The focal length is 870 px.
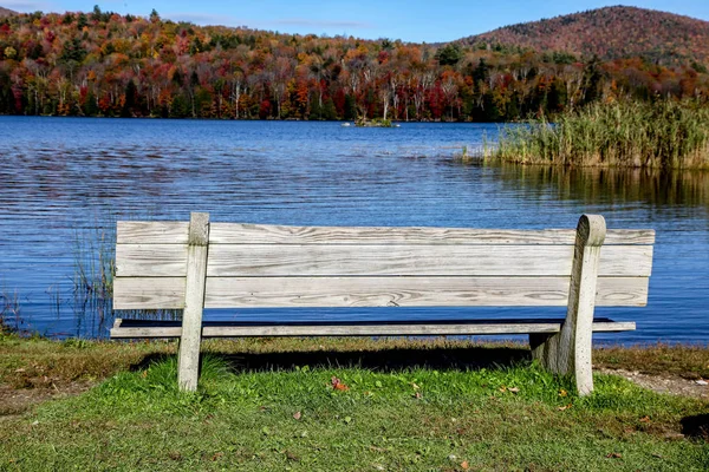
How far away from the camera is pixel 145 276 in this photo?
4.33m

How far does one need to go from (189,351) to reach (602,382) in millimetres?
2342

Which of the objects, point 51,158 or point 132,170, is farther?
point 51,158

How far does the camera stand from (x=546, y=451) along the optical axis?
153 inches

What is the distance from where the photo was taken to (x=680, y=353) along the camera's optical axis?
6602mm

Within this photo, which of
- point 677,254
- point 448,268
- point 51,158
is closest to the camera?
point 448,268

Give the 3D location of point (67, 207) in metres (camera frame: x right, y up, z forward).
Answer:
(-5.87, 0.59, 17.89)

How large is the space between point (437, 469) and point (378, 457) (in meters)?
0.27

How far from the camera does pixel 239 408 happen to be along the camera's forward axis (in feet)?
14.2

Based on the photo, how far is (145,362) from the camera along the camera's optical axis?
5695 mm

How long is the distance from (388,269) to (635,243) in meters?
1.38

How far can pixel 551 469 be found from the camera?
370 cm

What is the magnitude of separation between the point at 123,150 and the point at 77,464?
3824cm

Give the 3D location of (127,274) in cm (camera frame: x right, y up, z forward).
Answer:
(-112, -19, 429)

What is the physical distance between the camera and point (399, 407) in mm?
4410

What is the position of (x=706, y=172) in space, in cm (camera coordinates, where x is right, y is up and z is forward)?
(1082, 195, 2686)

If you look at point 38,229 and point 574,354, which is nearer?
point 574,354

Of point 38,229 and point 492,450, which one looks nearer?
point 492,450

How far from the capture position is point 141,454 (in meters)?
3.72

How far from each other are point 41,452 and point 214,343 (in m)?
3.05

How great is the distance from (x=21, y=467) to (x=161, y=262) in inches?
47.0

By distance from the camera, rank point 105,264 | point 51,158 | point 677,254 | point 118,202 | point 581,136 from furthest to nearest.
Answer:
point 51,158 > point 581,136 > point 118,202 > point 677,254 > point 105,264

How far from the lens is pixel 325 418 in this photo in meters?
4.23
